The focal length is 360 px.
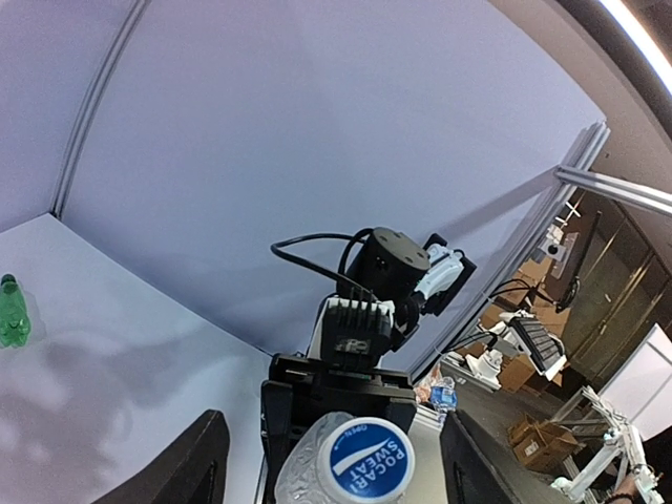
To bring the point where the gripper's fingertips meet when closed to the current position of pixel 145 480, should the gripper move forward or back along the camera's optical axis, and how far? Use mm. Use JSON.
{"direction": "back", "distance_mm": 37}

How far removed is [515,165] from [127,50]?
908 millimetres

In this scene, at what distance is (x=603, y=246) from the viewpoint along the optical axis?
347.9 centimetres

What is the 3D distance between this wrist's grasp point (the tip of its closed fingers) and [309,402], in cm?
14.2

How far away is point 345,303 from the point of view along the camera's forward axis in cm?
18.0

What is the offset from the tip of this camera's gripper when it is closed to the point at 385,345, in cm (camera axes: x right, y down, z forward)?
(2.8, 0.1, 9.6)

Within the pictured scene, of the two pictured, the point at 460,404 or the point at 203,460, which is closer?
the point at 203,460

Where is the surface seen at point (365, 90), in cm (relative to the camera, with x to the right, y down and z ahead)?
(6.5, -31.5, 67.0)

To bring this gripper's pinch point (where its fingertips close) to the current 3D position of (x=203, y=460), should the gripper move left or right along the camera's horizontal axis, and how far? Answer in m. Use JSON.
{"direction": "left", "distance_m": 0.033}

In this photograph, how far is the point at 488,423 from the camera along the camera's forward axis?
2.764 meters

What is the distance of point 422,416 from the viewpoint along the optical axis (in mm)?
916

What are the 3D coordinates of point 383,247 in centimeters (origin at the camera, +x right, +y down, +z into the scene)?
(3.8, 0.0, 26.7)

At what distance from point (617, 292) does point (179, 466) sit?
205.03 inches

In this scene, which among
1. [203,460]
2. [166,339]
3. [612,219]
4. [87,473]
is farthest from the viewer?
[612,219]

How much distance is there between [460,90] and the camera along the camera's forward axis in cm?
66.4

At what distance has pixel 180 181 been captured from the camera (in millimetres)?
725

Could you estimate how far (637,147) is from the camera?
2067 mm

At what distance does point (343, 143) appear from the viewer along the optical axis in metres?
0.704

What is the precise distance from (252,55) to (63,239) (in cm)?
58.9

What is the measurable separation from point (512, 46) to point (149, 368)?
97.1cm

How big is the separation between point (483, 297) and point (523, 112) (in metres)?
0.438

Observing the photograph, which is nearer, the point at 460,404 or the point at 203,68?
the point at 203,68

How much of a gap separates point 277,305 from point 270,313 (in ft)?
0.097

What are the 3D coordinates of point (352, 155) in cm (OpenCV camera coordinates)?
(3.8, -18.7, 71.2)

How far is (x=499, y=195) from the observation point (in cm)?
73.6

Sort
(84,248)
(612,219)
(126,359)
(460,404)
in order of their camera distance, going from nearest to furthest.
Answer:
1. (126,359)
2. (84,248)
3. (460,404)
4. (612,219)

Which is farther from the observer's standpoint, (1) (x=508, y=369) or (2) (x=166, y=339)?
(1) (x=508, y=369)
